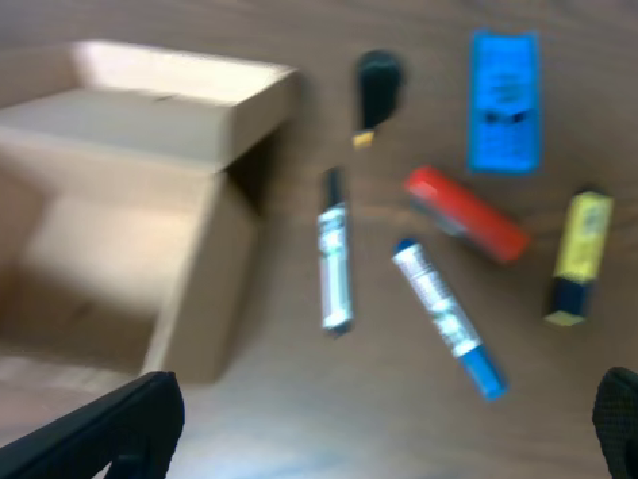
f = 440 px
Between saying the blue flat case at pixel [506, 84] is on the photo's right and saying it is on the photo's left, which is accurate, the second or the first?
the first
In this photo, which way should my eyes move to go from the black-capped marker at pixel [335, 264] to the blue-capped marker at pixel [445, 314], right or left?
right
